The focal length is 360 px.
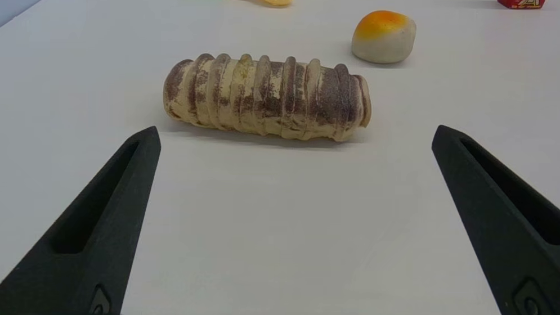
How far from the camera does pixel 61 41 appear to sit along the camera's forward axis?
1.365 ft

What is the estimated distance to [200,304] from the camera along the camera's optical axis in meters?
0.20

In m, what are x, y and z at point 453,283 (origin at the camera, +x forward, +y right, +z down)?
(0.208, 0.099, 0.072)

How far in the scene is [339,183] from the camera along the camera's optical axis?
0.27m

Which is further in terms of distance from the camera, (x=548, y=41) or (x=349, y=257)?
(x=548, y=41)

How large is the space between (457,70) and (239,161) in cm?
26.9

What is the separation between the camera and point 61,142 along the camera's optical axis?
28.6cm

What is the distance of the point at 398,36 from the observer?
1.224 ft

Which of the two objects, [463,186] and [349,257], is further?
[349,257]

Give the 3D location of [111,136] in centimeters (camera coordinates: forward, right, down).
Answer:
(29.2, -13.8, -1.7)

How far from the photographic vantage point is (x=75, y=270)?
0.229 feet

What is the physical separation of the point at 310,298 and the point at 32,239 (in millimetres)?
173

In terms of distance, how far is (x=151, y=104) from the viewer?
0.33m

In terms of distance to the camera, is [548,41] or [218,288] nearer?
[218,288]

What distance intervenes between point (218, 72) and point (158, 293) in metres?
0.16

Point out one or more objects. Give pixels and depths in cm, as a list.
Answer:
- striped bread roll [267,97]: 26.6 cm

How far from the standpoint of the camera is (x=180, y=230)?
0.754ft

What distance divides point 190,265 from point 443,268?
149 millimetres
